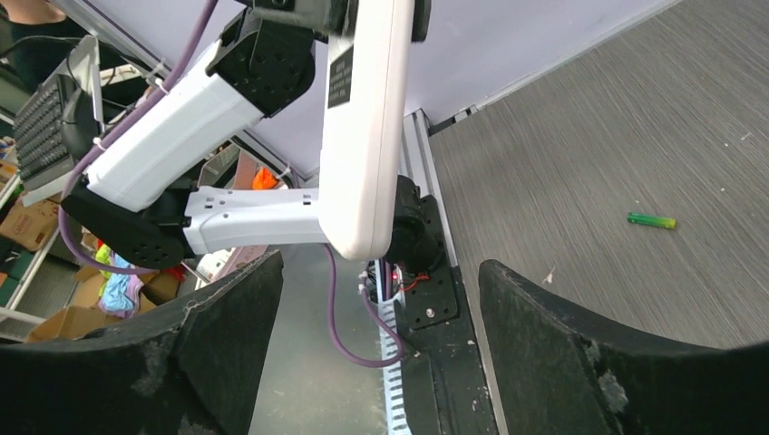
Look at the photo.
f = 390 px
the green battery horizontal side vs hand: Right.
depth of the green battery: 415 millimetres.
